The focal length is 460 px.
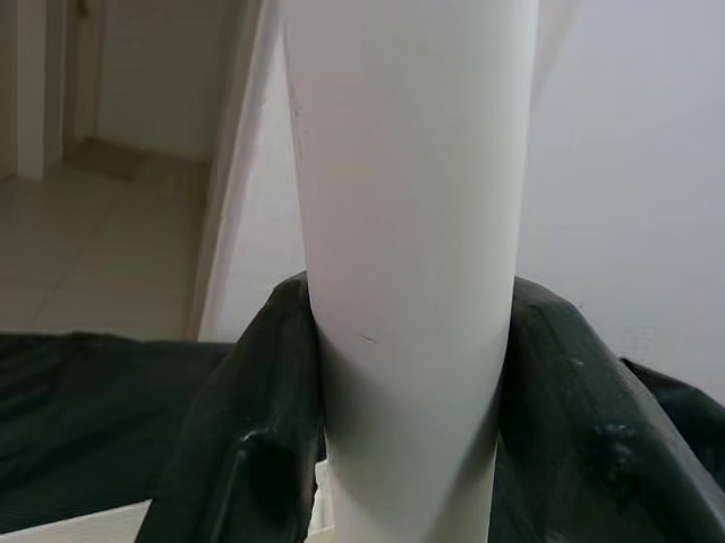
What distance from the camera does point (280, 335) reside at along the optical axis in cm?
6.8

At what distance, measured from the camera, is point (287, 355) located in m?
0.06

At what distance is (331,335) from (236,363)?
1.5 centimetres

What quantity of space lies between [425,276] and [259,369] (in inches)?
1.00

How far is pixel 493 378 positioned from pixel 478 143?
0.117ft

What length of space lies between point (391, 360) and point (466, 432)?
1.9 cm

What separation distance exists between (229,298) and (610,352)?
44.2cm

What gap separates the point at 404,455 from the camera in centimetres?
7.3

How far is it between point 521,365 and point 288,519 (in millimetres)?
39

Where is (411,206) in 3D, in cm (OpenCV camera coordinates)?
(0.6, -0.8, 6.0)

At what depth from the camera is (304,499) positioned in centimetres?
6.2

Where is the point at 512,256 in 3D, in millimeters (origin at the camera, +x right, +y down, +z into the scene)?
(22, -2, 69)

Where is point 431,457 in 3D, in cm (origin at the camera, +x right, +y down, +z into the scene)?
(1.0, 3.0, 7.4)

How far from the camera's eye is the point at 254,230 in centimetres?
43.6

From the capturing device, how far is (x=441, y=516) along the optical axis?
7.9 centimetres

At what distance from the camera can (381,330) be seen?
0.07 metres

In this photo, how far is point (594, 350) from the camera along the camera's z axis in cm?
6.3

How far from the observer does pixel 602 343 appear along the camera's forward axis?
65 millimetres
